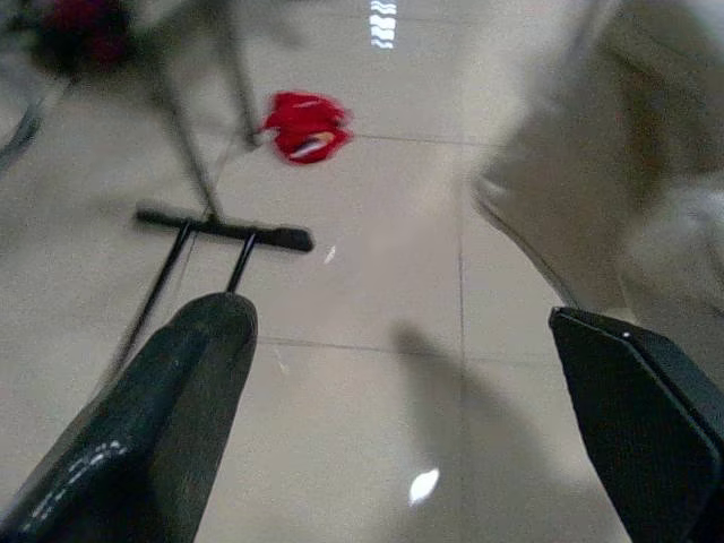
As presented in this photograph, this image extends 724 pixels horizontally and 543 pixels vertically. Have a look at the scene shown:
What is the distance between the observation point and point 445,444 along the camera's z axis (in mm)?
775

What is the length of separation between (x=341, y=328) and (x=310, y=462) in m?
0.24

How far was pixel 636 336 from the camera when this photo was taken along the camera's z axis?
7.8 cm

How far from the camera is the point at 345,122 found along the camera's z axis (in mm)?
1164

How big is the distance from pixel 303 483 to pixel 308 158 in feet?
2.32

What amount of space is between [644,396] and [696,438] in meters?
0.01

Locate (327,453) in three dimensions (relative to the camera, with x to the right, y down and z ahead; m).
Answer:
(-0.064, 0.310, 0.772)

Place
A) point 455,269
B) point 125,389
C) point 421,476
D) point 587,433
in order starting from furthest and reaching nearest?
point 455,269
point 421,476
point 587,433
point 125,389

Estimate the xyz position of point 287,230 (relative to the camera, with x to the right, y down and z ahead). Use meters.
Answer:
(-0.161, -0.083, 0.954)

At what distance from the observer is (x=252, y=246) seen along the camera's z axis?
3.153 feet

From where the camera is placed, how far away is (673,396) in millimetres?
66

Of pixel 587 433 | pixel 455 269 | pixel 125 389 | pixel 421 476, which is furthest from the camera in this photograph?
pixel 455 269

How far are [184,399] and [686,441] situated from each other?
71 millimetres

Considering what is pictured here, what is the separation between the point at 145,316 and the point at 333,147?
0.57 metres

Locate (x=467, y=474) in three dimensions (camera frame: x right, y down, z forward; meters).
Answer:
(0.169, 0.337, 0.751)

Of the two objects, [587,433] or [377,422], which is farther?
[377,422]

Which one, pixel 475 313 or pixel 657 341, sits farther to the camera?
pixel 475 313

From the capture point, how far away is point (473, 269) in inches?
37.04

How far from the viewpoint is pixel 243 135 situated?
3.782 ft

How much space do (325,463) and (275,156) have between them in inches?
27.94

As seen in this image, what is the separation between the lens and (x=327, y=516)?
2.376 ft

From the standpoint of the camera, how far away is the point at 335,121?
44.99 inches
